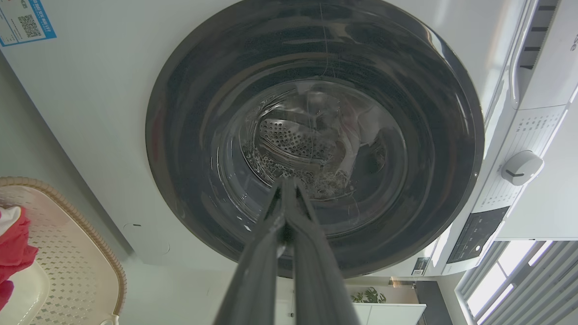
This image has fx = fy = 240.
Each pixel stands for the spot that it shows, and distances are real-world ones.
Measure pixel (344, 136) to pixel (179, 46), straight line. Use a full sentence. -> The distance of pixel (344, 136) from pixel (179, 46) is about 25.0 cm.
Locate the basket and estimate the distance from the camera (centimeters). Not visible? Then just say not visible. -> (75, 264), 37.6 cm
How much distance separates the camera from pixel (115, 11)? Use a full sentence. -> The range from the camera to pixel (115, 11) is 25.7 cm.
